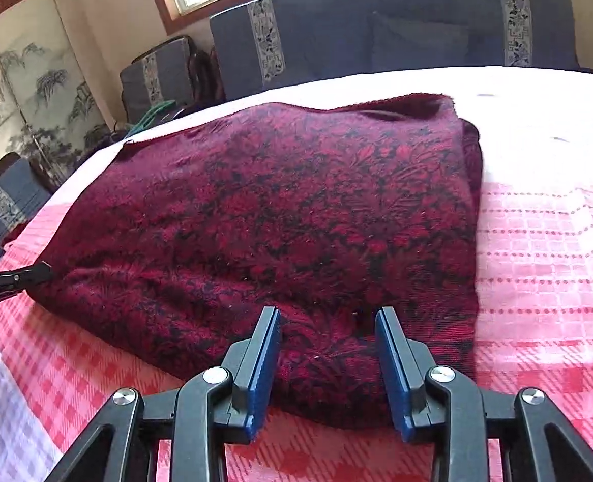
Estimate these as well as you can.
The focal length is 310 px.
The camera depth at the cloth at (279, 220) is 171 millimeters.
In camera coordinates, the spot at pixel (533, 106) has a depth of 259 millimeters.
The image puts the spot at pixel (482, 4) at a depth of 715 millimeters.
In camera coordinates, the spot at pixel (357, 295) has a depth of 133 millimeters.
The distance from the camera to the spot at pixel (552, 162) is 192 millimeters.
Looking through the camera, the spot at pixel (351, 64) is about 1072 millimeters away.
